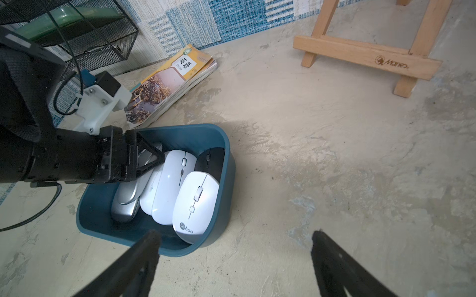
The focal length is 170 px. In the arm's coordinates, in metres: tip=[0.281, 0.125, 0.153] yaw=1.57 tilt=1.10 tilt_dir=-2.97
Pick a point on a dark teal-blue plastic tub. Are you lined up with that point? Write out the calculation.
Dark teal-blue plastic tub: pixel (192, 138)
Spot straight below the gripper: (273, 258)
Gap right in the picture ≈ -0.111 m
Gap up in the picture ≈ 0.162 m
Picture right, in the arm's axes = (cos(yaw), sin(yaw)) = (cos(1.57), sin(1.57)) = (0.001, 1.000)
Picture up, in the arm's axes = (-sin(yaw), cos(yaw)) = (-1.000, 0.001)
Move = gap right × picture right + gap up × picture up = -0.111 × (0.001, 1.000) + 0.162 × (-1.000, 0.001) = (-0.162, -0.111) m
New position = tip + move = (0.281, 0.125) + (-0.162, -0.111) = (0.119, 0.014) m
Length of the move = √((-0.162)² + (-0.111)²) = 0.196 m
Lined up (within 0.02 m)? 0.196 ≥ 0.02, so no
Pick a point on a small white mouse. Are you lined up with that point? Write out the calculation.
Small white mouse: pixel (195, 202)
Spot straight below the gripper: (273, 258)
Gap right in the picture ≈ -0.080 m
Gap up in the picture ≈ 0.053 m
Picture right, in the arm's axes = (cos(yaw), sin(yaw)) = (cos(1.57), sin(1.57)) = (0.001, 1.000)
Picture up, in the arm's axes = (-sin(yaw), cos(yaw)) = (-1.000, 0.001)
Move = gap right × picture right + gap up × picture up = -0.080 × (0.001, 1.000) + 0.053 × (-1.000, 0.001) = (-0.053, -0.080) m
New position = tip + move = (0.281, 0.125) + (-0.053, -0.080) = (0.228, 0.045) m
Length of the move = √((-0.053)² + (-0.080)²) = 0.096 m
Lined up (within 0.02 m)? 0.096 ≥ 0.02, so no
